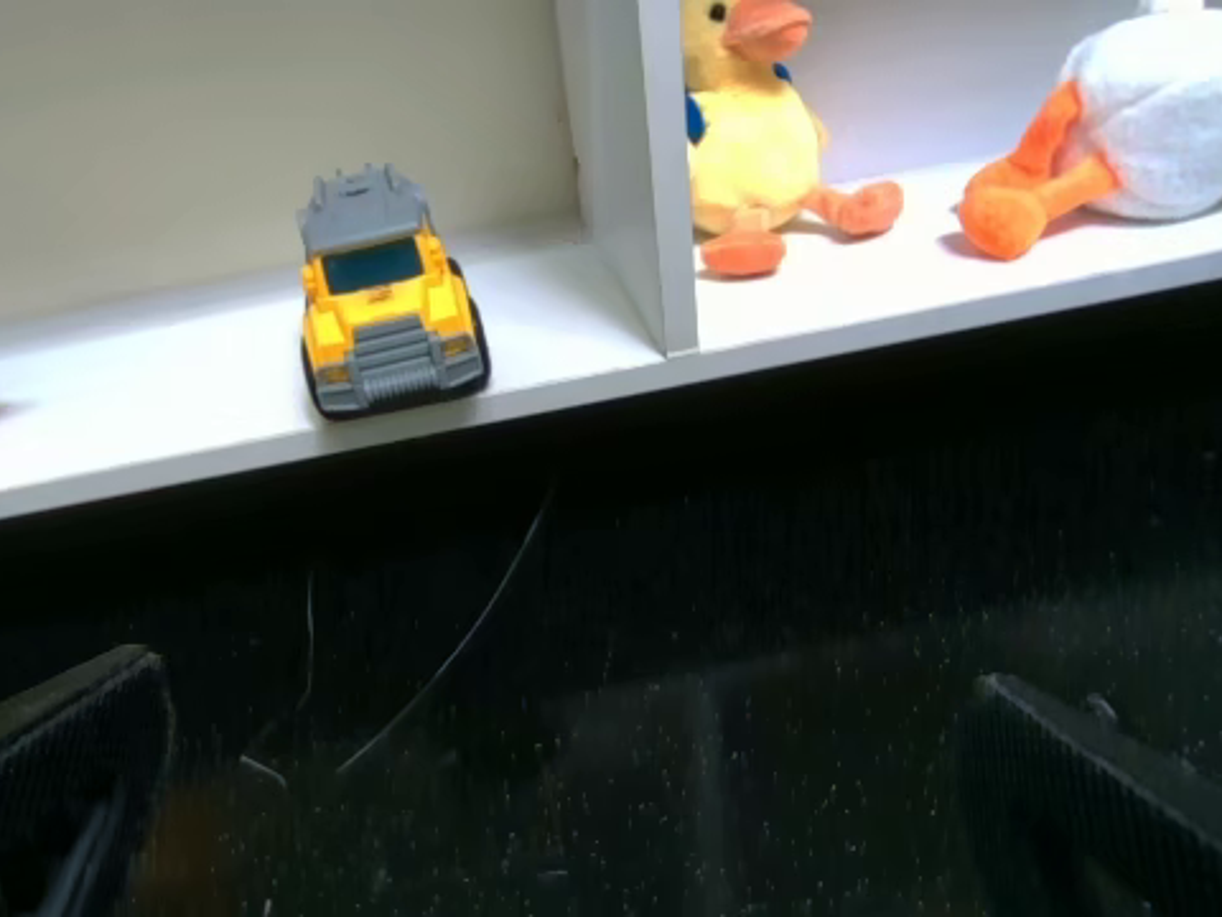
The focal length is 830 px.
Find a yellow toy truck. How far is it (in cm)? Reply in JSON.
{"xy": [393, 352], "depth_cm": 26.6}
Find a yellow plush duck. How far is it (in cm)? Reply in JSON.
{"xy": [754, 126], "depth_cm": 34.1}
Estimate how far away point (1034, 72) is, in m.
0.403
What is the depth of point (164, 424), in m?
0.319
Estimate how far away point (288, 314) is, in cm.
39.5
